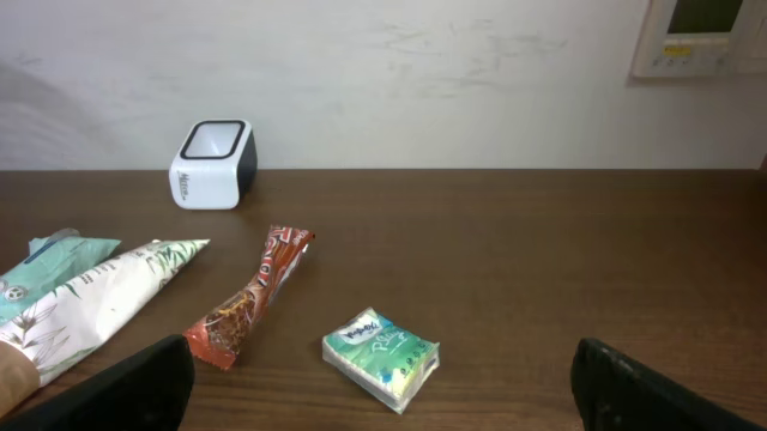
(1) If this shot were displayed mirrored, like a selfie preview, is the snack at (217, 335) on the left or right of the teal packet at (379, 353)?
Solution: right
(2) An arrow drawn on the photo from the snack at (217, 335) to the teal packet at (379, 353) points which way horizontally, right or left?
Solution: right
